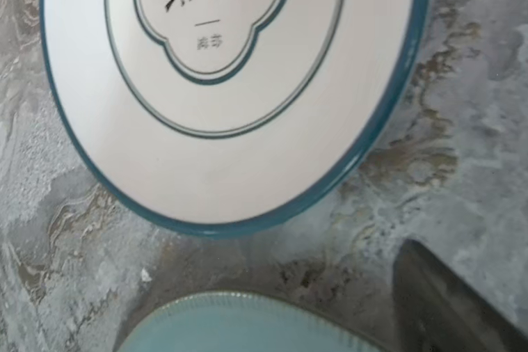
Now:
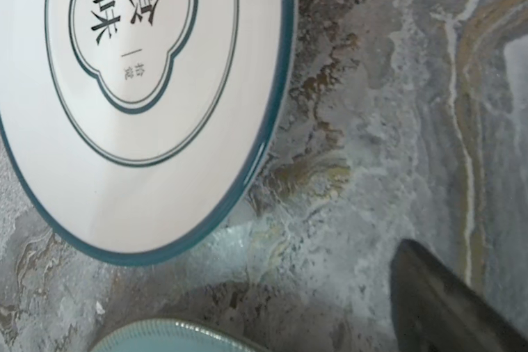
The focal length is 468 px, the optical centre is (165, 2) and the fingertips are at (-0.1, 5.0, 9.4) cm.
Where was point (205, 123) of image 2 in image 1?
[294, 100]
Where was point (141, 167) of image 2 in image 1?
[211, 139]
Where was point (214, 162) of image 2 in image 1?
[303, 140]
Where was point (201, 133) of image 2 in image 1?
[288, 110]
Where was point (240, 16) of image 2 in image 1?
out of view
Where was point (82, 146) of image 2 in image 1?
[141, 112]
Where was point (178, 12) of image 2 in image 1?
out of view
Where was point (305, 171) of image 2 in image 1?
[403, 157]
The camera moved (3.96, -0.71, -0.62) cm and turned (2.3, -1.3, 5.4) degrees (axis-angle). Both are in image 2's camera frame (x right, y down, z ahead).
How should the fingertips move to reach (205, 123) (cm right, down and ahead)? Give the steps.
Same point in image 1: (294, 100)
Lens distortion: small
Without the rotation = (294, 100) rotated by (-2.3, 1.3, -5.4) degrees = (316, 107)
Disparity in x = 316 - 205 = 111 px
Pixels from centre = 316 - 165 = 151 px
Depth = (focal length × move right - pixels from centre × move ahead) / disparity = (468 × 3.96 - 151 × (-0.62)) / 111 = (1853.28 - (-93.62)) / 111 = 1946.9 / 111 = 17.5 cm
Right of the camera ≈ 1.5 cm
Down from the camera ≈ 4.2 cm
Offset = (right, down, depth) - fingertips = (1.5, 4.2, 17.5) - (-0.1, 5.0, 9.4) = (1.6, -0.8, 8.1) cm
Between the fingers? no
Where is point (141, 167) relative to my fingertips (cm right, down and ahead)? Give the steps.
Same point in image 1: (211, 139)
Lens distortion: small
Without the rotation = (211, 139) rotated by (-2.3, 1.3, -5.4) degrees = (236, 154)
Disparity in x = 236 - 141 = 95 px
Pixels from centre = 236 - 165 = 71 px
Depth = (focal length × move right - pixels from centre × move ahead) / disparity = (468 × 3.96 - 71 × (-0.62)) / 95 = (1853.28 - (-44.02)) / 95 = 1897.3 / 95 = 20.0 cm
Right of the camera ≈ -1.0 cm
Down from the camera ≈ 6.6 cm
Offset = (right, down, depth) - fingertips = (-1.0, 6.6, 20.0) - (-0.1, 5.0, 9.4) = (-0.9, 1.6, 10.6) cm
Between the fingers? no
